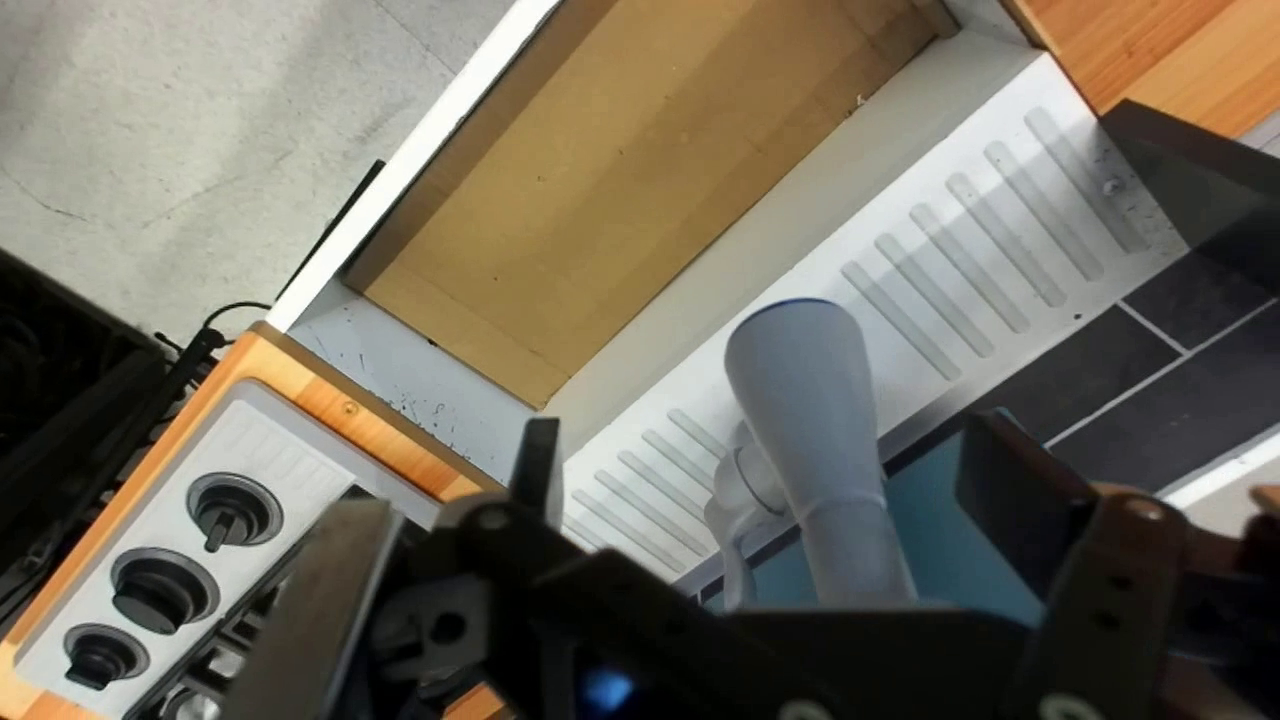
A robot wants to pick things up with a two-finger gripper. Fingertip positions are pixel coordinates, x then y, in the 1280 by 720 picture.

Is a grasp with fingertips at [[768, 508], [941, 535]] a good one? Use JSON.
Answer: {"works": true}

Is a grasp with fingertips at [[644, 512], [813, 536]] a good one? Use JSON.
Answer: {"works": false, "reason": "finger_hits_object"}

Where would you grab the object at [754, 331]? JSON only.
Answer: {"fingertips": [[710, 591], [907, 515]]}

